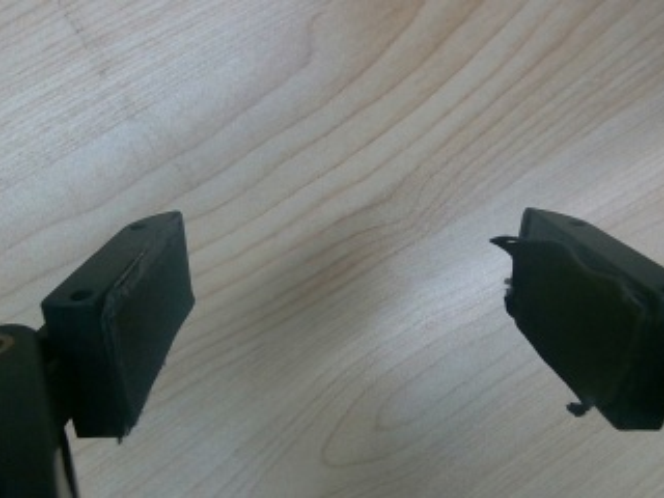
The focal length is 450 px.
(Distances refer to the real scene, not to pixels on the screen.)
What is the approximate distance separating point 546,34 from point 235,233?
133 mm

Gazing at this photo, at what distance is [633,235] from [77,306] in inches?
7.04

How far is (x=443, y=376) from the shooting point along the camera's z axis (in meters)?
0.157

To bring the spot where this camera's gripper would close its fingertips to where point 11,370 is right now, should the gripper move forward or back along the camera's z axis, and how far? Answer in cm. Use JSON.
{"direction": "back", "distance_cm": 4.4}

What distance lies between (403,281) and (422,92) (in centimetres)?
6.7

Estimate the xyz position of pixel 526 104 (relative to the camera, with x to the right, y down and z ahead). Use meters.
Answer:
(0.069, -0.052, 0.163)

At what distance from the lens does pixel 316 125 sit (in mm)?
154

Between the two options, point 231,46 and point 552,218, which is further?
point 231,46

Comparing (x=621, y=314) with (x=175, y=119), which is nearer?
(x=621, y=314)

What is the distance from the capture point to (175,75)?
0.149 m

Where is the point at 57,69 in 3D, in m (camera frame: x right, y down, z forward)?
(-0.090, -0.059, 0.145)

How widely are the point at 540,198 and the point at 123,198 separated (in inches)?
5.67

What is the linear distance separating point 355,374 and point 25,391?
0.109 meters

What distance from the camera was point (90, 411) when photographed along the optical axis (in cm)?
7.4

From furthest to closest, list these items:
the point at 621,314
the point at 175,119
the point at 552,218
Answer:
1. the point at 175,119
2. the point at 552,218
3. the point at 621,314

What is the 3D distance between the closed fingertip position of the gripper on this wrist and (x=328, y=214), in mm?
47

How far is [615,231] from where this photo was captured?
0.165 metres

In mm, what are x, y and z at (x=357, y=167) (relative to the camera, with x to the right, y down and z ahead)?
(9, -28, 155)

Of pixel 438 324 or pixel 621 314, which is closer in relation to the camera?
pixel 621 314

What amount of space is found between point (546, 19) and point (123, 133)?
155mm

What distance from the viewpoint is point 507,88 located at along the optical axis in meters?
0.162

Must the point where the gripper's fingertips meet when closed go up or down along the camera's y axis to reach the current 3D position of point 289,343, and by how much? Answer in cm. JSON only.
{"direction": "down", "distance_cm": 3.6}

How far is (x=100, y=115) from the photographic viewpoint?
0.146m

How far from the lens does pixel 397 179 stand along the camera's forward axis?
0.157m

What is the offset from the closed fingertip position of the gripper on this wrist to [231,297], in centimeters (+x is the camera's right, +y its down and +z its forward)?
(-3.6, 2.1, 4.2)

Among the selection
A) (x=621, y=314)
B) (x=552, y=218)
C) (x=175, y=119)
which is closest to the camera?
(x=621, y=314)

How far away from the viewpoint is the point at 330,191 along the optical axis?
154 millimetres
